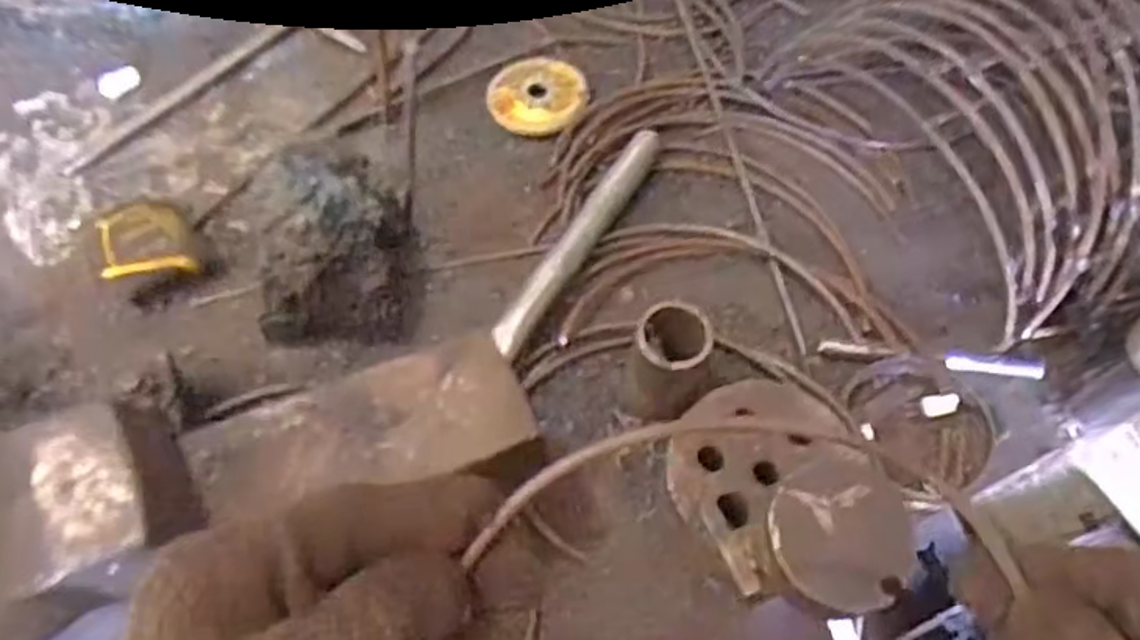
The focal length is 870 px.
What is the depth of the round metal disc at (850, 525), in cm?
42.8
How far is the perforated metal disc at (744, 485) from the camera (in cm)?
47.5
